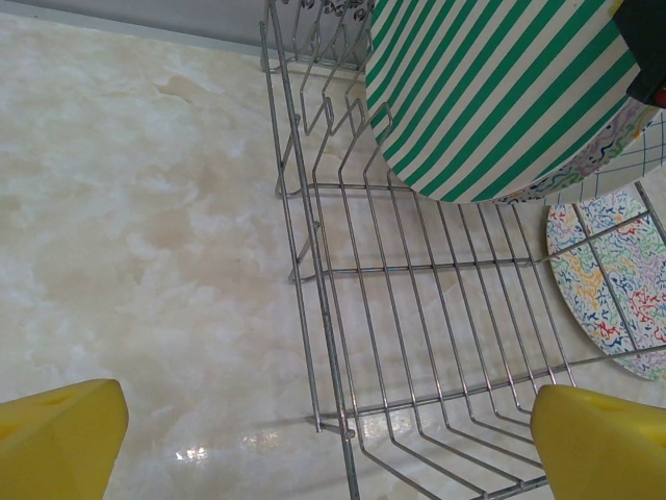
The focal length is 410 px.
Checking: how far is pixel <267, 107> from the rack @ <437, 344> (metres)? Digits only. 0.279
distance pixel <549, 370> and pixel <329, 77>
Use metres. Digits only. 0.376
Does the rack @ <437, 344> or pixel <383, 477> sit farther from the camera? rack @ <437, 344>
